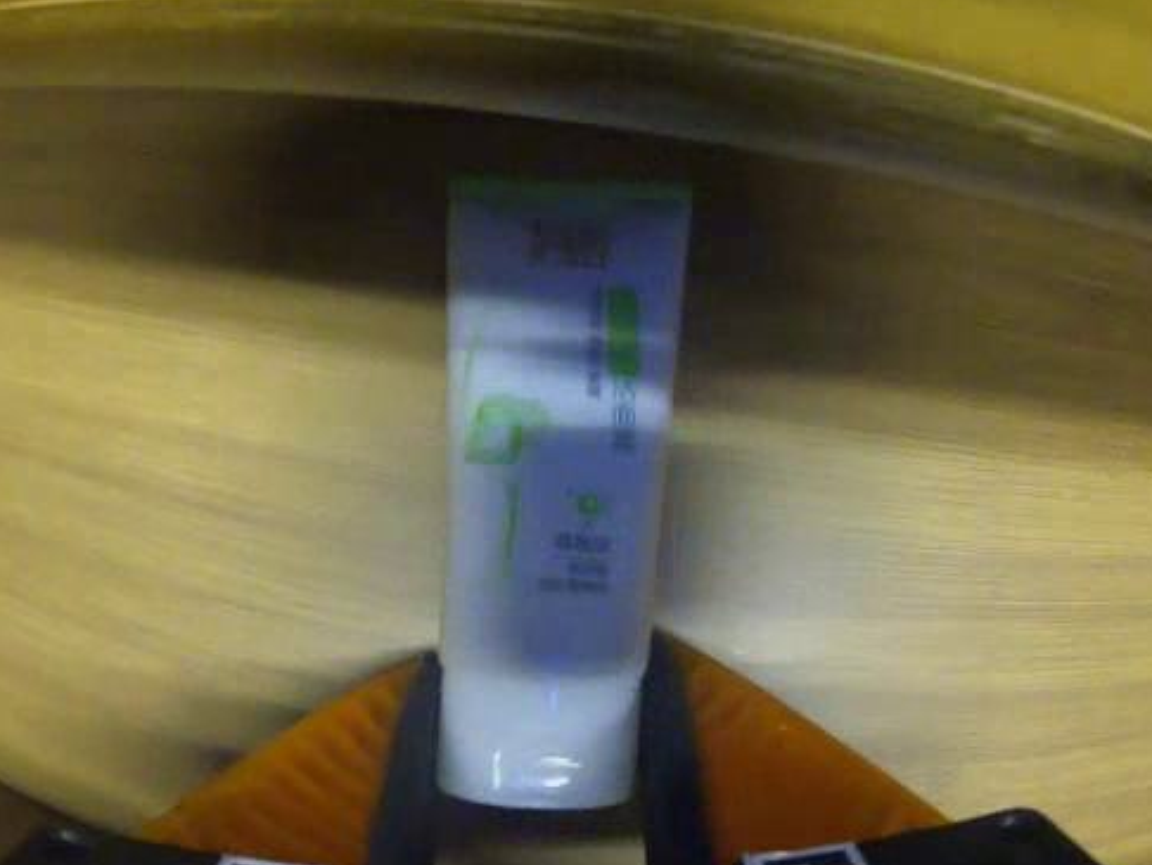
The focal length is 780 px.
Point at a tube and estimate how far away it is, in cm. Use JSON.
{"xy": [558, 472], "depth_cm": 12.9}
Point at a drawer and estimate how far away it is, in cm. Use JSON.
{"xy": [119, 425], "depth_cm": 15.9}
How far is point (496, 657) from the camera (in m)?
0.127
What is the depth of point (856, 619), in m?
0.142
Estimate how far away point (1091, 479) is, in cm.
14.2
